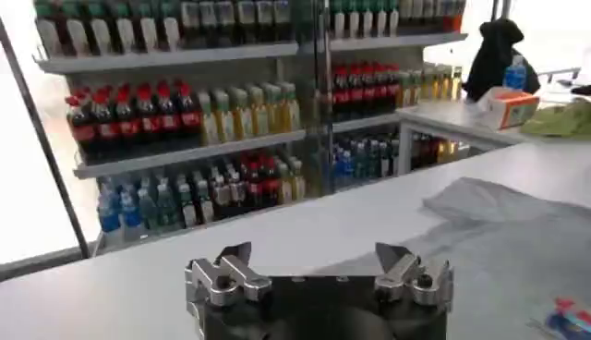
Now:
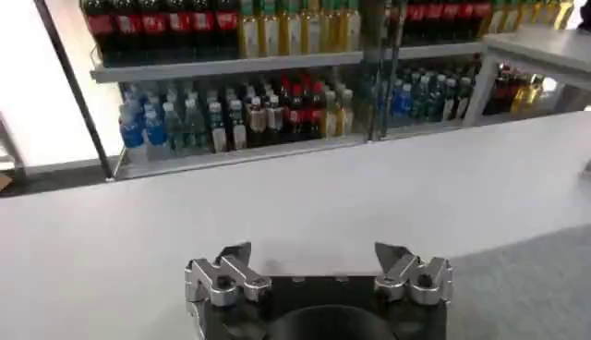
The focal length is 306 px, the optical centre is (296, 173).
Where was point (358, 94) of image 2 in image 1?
[307, 164]
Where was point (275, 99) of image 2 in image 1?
[236, 175]
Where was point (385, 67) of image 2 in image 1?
[324, 140]
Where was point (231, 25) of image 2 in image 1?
[194, 121]
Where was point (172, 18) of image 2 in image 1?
[144, 122]
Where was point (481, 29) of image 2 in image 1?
[397, 103]
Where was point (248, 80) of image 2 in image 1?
[212, 162]
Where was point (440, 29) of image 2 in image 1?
[364, 106]
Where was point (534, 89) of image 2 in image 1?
[451, 143]
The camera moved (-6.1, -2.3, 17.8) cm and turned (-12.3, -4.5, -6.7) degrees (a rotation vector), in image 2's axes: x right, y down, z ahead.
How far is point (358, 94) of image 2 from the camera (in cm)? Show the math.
In image 1: (307, 164)
Lens distortion: small
With the camera's turn undone = (307, 164) rotated by (12.3, 4.5, 6.7) degrees = (337, 100)
Shift in x = 337 - 358 = -21 px
Pixels from centre = 337 - 296 = 41 px
Depth = (focal length × move right - pixels from centre × move ahead) / shift = (306 × (-6.1) - 41 × 17.8) / (-21) = (-1866.6 - 729.8) / (-21) = -2596.4 / (-21) = 123.6 cm
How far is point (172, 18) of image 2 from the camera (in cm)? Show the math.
In image 1: (144, 122)
Lens distortion: small
With the camera's turn undone = (144, 122) rotated by (12.3, 4.5, 6.7) degrees = (175, 37)
Shift in y = 37 - 18 = 19 px
Pixels from centre = 37 - 173 = -136 px
Depth = (focal length × move down - pixels from centre × move ahead) / shift = (306 × (-2.3) - (-136) × 17.8) / 19 = (-703.8 - (-2420.8)) / 19 = 1717 / 19 = 90.4 cm
